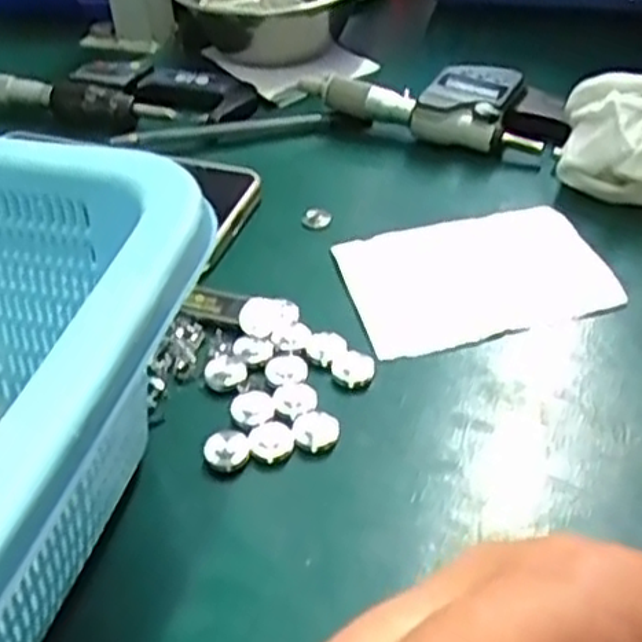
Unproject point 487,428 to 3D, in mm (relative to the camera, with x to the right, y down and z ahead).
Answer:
(58, 37, 303)

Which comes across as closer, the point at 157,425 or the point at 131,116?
the point at 157,425

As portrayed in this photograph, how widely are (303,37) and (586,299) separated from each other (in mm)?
259

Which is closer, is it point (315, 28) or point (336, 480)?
point (336, 480)

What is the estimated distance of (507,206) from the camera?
0.406 meters

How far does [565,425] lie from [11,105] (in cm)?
37.3

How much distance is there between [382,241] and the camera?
0.385 meters

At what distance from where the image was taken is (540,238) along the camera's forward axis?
0.379m

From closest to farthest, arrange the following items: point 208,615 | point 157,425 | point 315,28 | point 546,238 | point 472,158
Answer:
1. point 208,615
2. point 157,425
3. point 546,238
4. point 472,158
5. point 315,28

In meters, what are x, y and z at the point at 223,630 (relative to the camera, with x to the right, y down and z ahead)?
(-0.029, 0.091, 0.254)

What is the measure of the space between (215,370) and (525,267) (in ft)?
0.463

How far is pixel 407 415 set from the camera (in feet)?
1.017

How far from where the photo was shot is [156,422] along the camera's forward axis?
12.46 inches

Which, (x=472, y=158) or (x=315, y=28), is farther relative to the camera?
(x=315, y=28)

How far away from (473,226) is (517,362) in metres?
0.086

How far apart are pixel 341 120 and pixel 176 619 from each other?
0.297 meters

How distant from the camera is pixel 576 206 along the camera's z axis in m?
0.402

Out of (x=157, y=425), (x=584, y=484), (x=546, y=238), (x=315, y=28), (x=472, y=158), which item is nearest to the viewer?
(x=584, y=484)

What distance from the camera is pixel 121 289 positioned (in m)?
0.220

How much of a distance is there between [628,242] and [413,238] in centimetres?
9.4

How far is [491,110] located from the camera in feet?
1.410

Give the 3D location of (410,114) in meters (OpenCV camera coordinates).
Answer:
(0.046, -0.107, 0.445)

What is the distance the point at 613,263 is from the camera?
0.367m
